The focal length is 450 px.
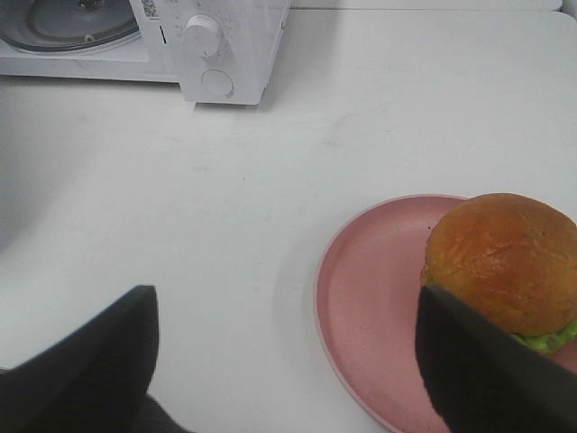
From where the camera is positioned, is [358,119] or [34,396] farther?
[358,119]

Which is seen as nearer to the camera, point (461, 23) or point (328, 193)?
point (328, 193)

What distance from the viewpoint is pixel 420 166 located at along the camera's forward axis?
1.543 ft

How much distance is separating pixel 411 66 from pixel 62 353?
0.573 metres

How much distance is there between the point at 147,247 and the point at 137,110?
0.686ft

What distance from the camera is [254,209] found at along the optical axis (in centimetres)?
44.9

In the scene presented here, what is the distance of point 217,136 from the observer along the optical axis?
1.706ft

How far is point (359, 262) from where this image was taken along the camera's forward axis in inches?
15.49

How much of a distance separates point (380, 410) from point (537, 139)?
33.7cm

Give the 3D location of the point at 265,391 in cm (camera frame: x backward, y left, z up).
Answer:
(-33.9, 1.7, -14.4)

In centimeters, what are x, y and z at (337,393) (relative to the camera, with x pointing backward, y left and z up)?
(-33.5, -3.6, -14.4)

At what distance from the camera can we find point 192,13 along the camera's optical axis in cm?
44.4

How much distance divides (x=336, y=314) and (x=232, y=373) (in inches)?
3.68

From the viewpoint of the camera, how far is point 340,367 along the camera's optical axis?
1.107ft

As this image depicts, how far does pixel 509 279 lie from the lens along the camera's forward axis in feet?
0.926

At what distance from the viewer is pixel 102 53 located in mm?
532

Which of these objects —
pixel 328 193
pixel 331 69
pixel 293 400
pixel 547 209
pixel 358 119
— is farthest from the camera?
pixel 331 69

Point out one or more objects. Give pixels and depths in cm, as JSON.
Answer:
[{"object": "burger", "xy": [502, 262], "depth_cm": 28.5}, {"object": "pink plate", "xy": [370, 316], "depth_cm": 36.4}]
